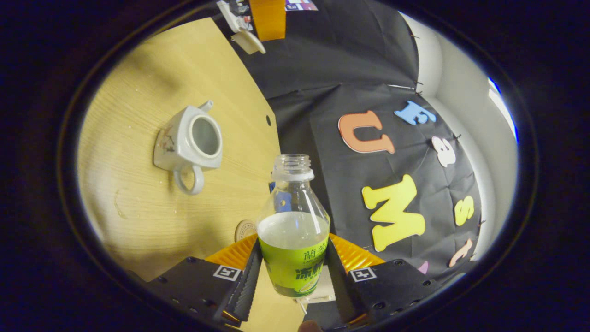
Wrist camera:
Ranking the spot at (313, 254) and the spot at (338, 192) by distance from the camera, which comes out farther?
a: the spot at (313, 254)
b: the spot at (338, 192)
b
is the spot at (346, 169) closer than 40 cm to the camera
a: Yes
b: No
b
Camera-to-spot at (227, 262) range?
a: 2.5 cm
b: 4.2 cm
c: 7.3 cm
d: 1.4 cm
c
